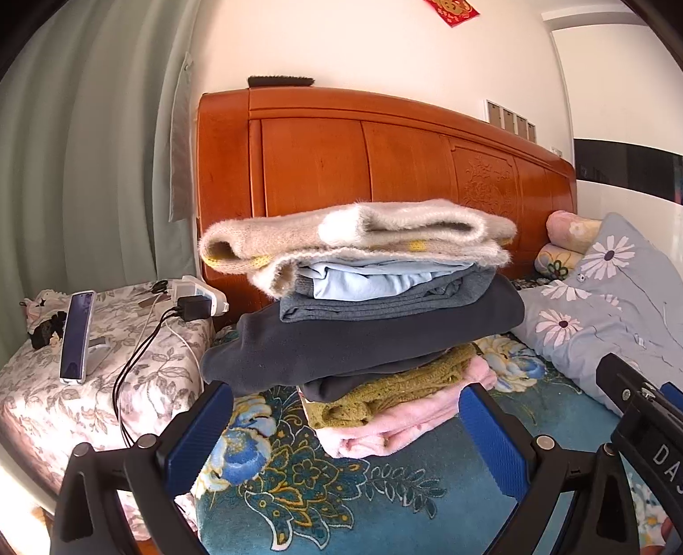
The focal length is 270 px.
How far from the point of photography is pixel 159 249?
2.266ft

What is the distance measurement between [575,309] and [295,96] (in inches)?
34.99

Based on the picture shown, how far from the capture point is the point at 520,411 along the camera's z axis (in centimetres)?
32.2

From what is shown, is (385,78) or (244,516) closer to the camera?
(244,516)

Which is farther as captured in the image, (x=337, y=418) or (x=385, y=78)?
(x=385, y=78)

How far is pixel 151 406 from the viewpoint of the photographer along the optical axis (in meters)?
0.28

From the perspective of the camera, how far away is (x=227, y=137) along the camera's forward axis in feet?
1.83

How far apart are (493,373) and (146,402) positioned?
52.4cm

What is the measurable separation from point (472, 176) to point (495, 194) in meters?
0.11

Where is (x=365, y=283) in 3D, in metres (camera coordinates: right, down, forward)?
(0.022, 0.005, 0.245)

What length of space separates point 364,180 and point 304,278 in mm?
497

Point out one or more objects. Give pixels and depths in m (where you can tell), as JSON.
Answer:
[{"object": "floral cover", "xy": [94, 367]}, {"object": "bed", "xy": [384, 514], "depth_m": 0.198}, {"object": "fuzzy beige sweater", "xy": [353, 238], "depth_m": 0.199}, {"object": "grey knit", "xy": [384, 301], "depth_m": 0.259}, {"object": "pale blue garment", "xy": [370, 281], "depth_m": 0.247}, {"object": "olive green knit", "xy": [397, 390], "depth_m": 0.294}]

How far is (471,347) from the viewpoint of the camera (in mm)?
350

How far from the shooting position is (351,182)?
0.65m

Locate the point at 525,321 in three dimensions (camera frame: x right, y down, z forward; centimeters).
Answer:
(38.5, 8.3, 47.5)

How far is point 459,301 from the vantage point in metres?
0.26

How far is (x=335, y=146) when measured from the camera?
63.3cm

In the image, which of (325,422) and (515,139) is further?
(515,139)
